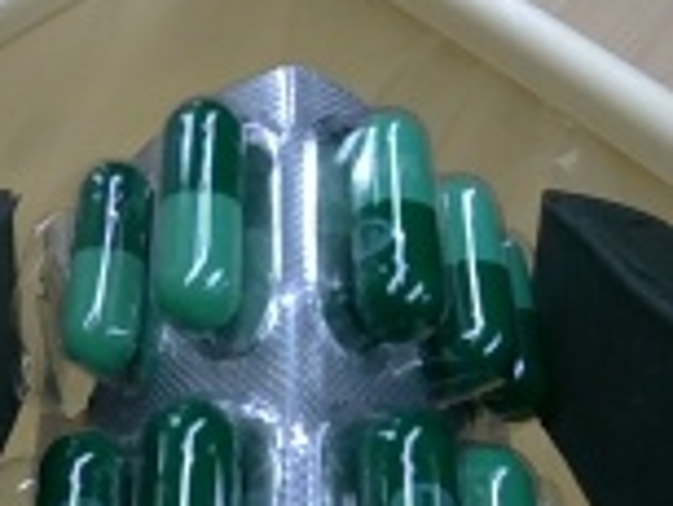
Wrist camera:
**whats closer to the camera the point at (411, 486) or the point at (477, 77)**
the point at (411, 486)

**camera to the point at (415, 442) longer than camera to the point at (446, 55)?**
no

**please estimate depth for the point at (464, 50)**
0.162 m

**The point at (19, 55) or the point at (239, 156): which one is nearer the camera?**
the point at (239, 156)

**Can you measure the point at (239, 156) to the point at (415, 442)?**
0.033 m

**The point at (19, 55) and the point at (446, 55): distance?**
0.072 m

